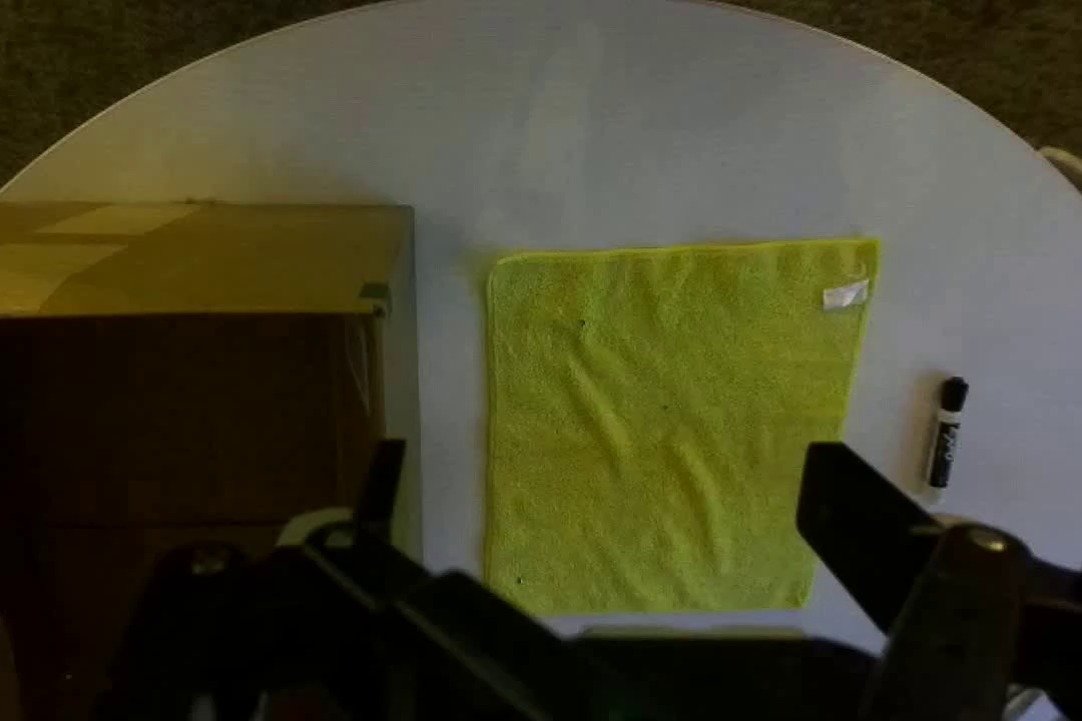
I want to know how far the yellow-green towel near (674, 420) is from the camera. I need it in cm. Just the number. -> 64.0
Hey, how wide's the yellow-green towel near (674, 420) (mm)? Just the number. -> 310
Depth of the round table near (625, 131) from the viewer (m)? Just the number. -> 0.548
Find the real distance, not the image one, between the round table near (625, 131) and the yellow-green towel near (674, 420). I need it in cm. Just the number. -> 24.9
